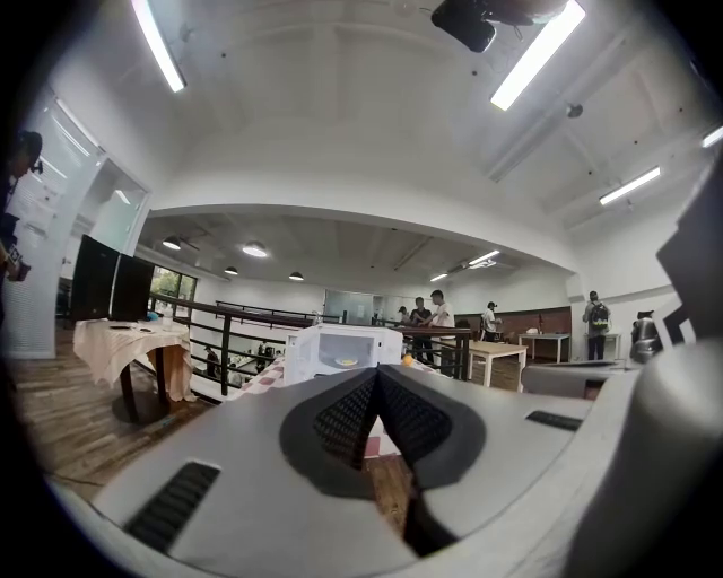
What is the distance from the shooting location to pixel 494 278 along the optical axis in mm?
4433

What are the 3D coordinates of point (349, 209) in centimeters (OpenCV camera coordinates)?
(-19.6, -82.2, 171.6)

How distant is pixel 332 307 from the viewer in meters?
4.95

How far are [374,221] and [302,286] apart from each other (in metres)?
3.56

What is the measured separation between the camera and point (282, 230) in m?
3.54

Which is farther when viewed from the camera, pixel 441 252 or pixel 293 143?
pixel 441 252

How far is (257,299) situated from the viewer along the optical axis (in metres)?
4.48

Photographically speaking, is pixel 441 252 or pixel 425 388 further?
pixel 441 252

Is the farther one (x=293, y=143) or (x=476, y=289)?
(x=476, y=289)

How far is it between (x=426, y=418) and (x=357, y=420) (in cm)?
4.0

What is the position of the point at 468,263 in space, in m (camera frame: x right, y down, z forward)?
(2.693, -0.619, 4.195)

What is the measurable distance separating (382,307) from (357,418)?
4.97m

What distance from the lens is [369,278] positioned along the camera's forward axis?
499.6 centimetres

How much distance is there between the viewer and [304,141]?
1655 mm

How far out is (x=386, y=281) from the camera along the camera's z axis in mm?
5058

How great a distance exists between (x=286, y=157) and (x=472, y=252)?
426.1 centimetres

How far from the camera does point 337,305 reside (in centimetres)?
498.3

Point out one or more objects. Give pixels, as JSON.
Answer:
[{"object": "microwave", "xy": [339, 352]}]
